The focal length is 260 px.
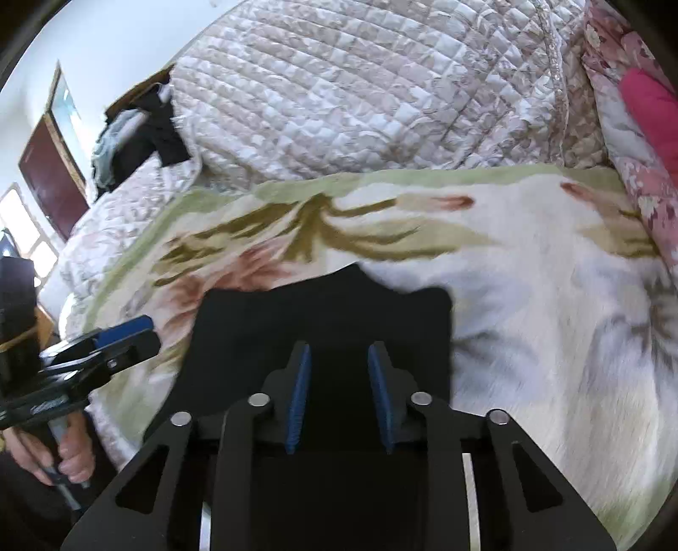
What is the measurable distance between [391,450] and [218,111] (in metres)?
0.650

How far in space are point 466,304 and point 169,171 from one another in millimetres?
683

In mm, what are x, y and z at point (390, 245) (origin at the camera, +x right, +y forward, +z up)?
(55, 263, 40)

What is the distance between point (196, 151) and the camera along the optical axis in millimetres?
504

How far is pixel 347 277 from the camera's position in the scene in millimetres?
225

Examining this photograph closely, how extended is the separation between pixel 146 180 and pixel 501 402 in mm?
722

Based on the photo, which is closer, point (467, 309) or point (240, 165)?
point (467, 309)

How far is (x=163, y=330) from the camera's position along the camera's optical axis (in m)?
0.303

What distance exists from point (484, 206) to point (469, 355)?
7.62 inches

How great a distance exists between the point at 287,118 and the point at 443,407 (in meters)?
0.513

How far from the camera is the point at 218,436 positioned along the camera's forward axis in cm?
6.5

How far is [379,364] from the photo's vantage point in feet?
0.341

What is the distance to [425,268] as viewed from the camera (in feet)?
0.740

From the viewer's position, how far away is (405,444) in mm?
65

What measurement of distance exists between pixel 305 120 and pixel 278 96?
0.085 m

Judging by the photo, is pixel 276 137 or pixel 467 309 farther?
pixel 276 137

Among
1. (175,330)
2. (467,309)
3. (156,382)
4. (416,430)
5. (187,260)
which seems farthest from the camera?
(187,260)

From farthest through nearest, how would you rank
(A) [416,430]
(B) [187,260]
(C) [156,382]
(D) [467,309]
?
(B) [187,260] → (C) [156,382] → (D) [467,309] → (A) [416,430]

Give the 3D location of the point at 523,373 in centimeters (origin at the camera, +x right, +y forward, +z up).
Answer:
(12.4, 13.3, -5.9)

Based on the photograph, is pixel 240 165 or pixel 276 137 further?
pixel 240 165

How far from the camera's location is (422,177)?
344 millimetres

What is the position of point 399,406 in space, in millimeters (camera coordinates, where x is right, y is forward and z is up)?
(21, 78, -41)

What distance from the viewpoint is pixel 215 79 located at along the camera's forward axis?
41.0 centimetres
